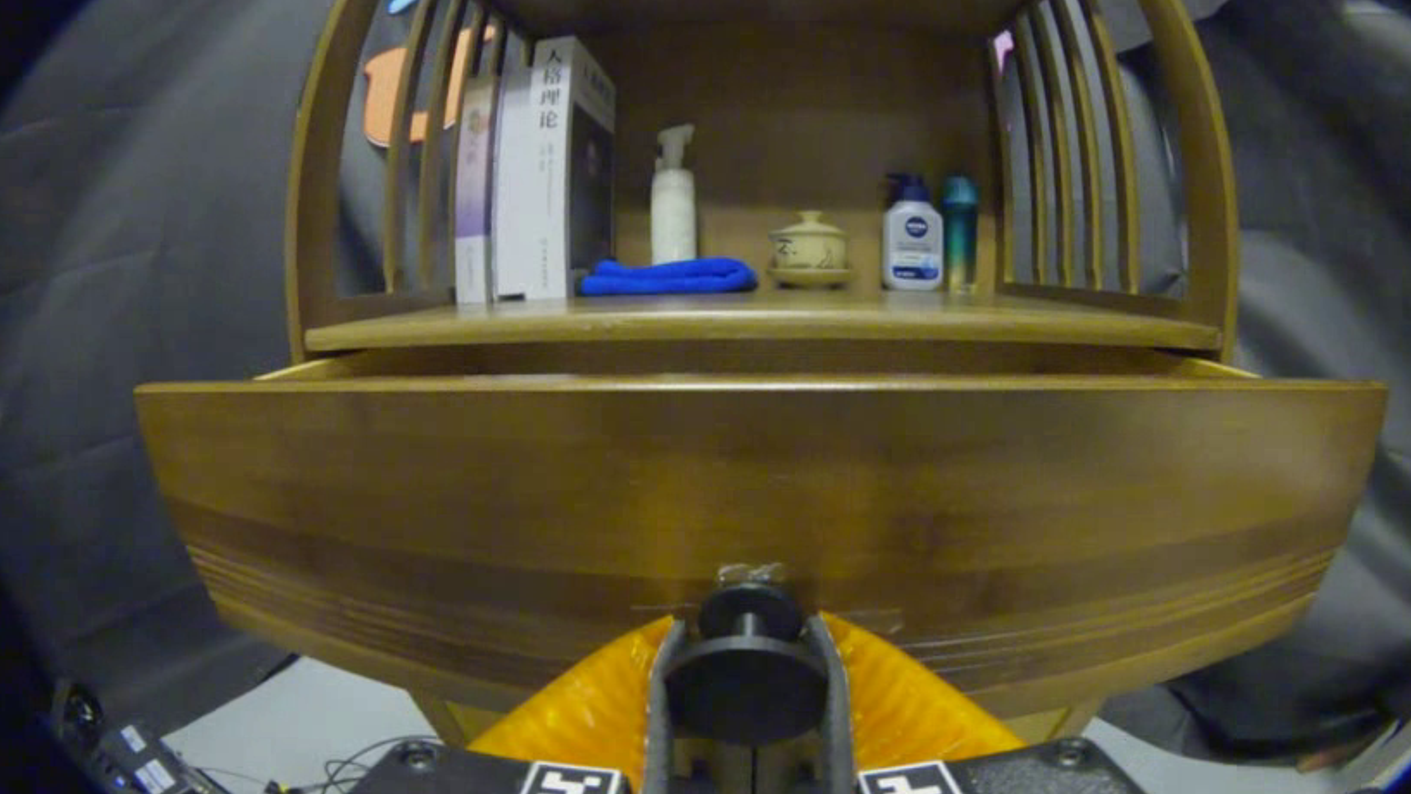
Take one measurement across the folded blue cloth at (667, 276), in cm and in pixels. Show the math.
Physical size ~ 14.1 cm
Endpoints: (581, 279), (754, 274)
Apparent size = sqrt((754 - 581)**2 + (279 - 274)**2) = 173 px
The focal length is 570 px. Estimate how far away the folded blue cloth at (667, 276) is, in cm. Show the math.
Distance from the camera = focal length * physical size / apparent size = 570 * 14.1 / 173 = 46.5 cm
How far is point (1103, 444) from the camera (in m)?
0.134
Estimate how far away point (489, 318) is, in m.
0.272
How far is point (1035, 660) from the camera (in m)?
0.153
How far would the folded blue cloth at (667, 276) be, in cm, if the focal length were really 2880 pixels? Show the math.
Distance from the camera = focal length * physical size / apparent size = 2880 * 14.1 / 173 = 234.7 cm
